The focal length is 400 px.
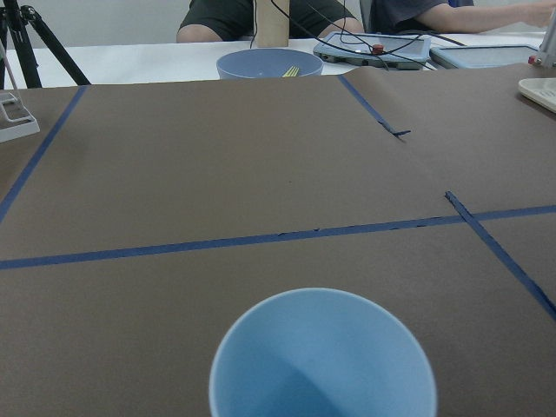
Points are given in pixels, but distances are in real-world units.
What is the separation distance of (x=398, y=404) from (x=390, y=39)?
1.17m

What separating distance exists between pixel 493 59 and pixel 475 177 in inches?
30.13

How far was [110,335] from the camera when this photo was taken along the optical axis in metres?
0.25

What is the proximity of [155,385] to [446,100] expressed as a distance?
0.53 meters

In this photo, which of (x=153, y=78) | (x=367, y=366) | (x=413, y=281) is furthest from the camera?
(x=153, y=78)

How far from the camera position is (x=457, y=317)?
0.868 ft

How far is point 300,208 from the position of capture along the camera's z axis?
36.1 centimetres

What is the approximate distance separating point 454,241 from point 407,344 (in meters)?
0.20

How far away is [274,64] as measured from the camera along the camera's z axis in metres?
0.82

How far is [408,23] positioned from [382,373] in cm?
152.5

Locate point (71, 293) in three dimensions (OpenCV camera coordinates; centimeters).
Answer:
(-14.3, 5.7, 27.9)

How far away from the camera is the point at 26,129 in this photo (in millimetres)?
474

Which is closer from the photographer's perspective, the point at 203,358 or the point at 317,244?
the point at 203,358

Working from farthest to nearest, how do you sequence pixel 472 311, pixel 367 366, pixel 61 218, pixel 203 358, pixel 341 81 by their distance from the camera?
pixel 341 81
pixel 61 218
pixel 472 311
pixel 203 358
pixel 367 366

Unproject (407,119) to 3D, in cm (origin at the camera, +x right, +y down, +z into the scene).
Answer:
(16.6, -11.8, 52.2)

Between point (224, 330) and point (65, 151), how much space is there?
0.31m

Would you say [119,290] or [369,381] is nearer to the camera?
[369,381]

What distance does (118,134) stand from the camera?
0.48 meters

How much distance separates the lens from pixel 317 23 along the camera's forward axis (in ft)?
4.51

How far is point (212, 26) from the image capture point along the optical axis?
1.28 meters

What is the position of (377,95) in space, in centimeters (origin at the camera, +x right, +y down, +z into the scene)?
(14.5, -16.8, 59.1)

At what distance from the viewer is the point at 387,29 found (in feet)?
4.90

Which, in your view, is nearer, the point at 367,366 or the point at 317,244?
the point at 367,366
